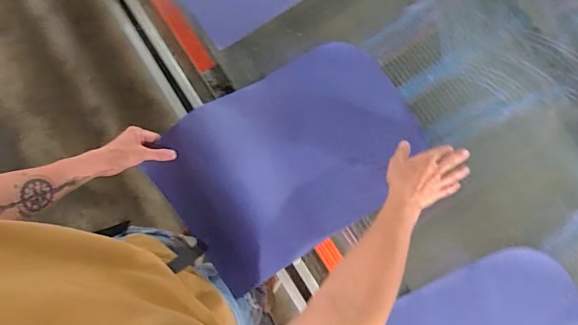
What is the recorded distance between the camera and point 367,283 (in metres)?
0.433

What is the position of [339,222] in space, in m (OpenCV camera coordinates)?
(0.092, 0.109, 0.706)

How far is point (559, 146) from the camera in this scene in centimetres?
73.3

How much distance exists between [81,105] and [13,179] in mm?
1296

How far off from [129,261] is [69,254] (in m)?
0.097

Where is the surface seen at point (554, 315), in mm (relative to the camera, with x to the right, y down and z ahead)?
(459, 265, 675)

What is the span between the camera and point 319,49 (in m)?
0.788

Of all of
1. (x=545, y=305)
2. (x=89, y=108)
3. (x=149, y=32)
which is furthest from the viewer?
(x=89, y=108)

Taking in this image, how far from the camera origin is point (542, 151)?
731 mm

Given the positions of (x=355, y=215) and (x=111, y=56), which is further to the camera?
(x=111, y=56)

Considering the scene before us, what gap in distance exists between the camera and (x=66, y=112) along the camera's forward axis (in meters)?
1.677

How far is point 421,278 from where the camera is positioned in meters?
0.697

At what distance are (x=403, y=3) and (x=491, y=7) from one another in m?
0.177

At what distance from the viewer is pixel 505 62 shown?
77.3cm

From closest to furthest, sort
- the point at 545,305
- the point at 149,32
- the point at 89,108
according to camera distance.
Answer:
the point at 545,305 → the point at 149,32 → the point at 89,108

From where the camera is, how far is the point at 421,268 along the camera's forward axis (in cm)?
70.4

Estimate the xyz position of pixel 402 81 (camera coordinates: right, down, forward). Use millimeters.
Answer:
(223, -159, 769)

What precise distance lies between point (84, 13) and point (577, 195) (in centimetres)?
192.5

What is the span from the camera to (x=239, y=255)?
0.702 m

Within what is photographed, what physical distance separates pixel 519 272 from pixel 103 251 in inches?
26.40

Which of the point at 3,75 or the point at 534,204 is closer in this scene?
the point at 534,204
